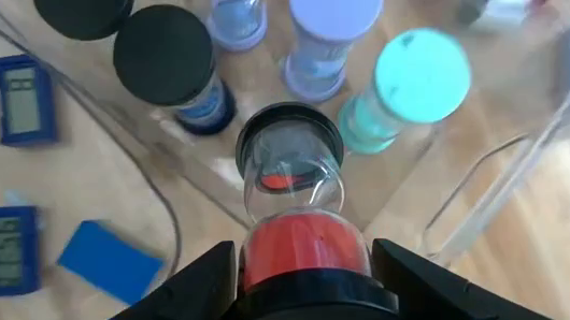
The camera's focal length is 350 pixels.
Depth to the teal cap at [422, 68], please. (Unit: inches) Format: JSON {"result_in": 6.3}
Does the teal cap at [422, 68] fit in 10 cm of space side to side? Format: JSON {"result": true}
